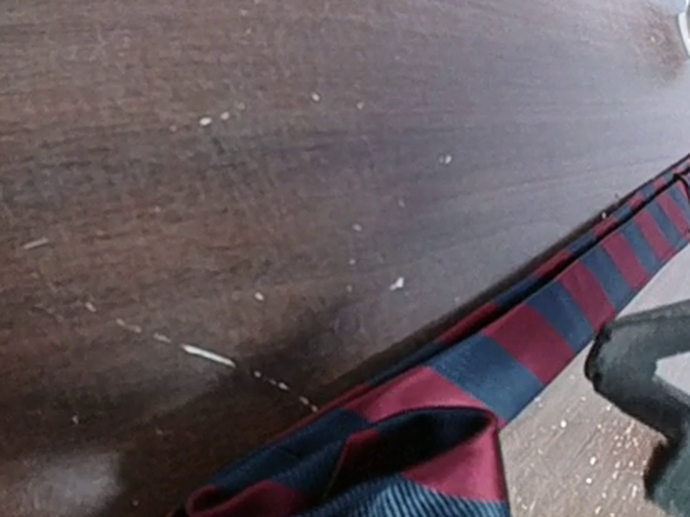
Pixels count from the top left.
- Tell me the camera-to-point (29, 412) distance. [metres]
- Approximately 0.089 metres.
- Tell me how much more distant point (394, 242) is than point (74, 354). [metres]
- I'd say 0.061 metres.
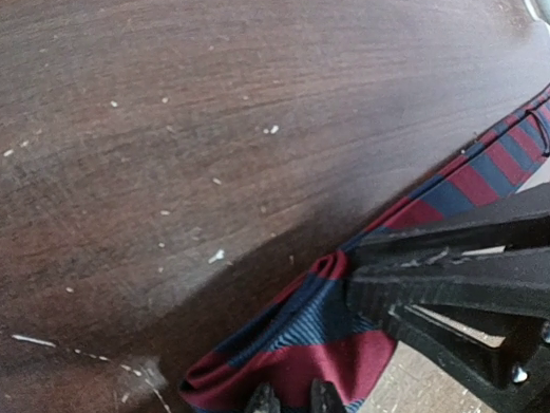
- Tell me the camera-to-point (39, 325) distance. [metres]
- Approximately 0.079 metres.
